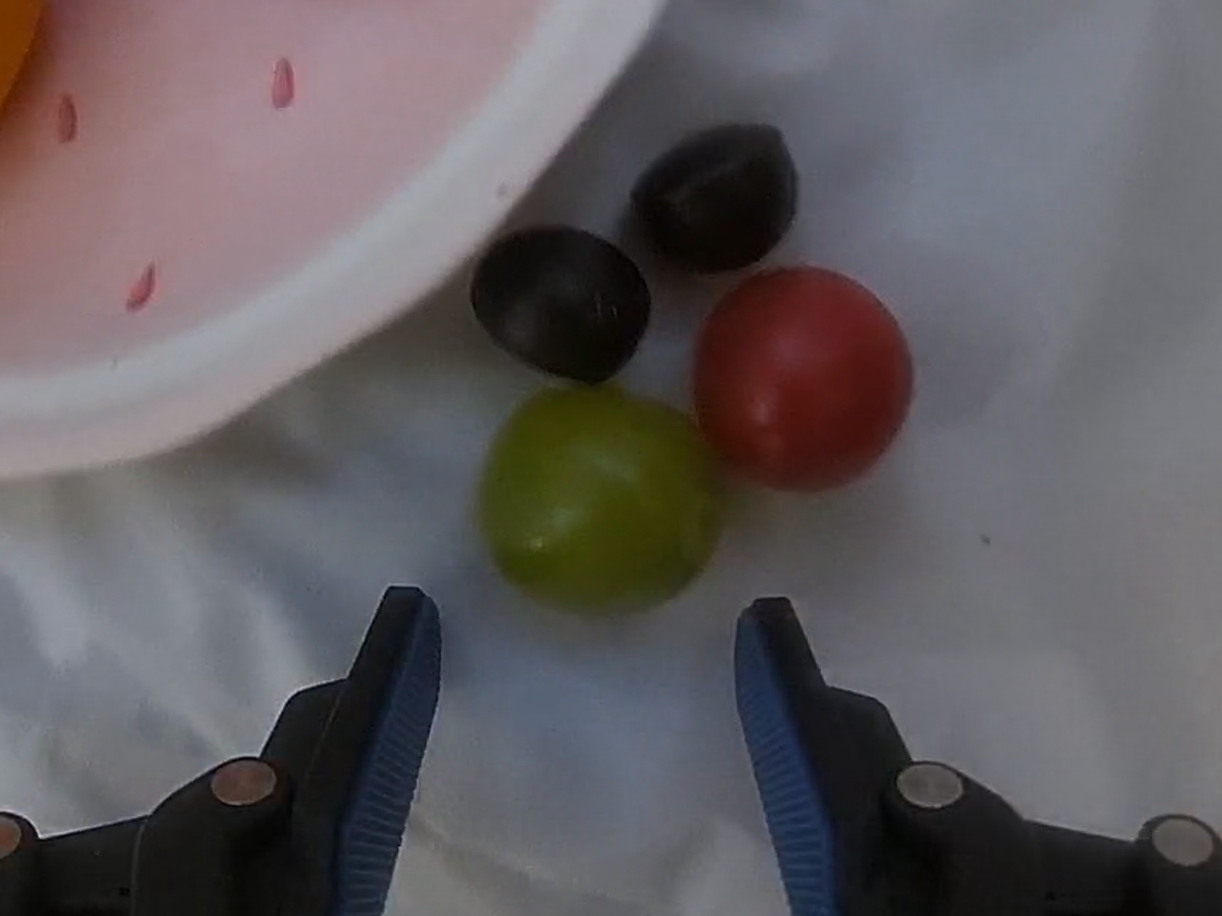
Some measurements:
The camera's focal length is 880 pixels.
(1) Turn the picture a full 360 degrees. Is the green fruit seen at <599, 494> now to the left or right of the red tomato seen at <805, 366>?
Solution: Left
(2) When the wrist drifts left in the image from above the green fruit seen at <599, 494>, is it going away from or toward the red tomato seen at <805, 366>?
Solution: Away from
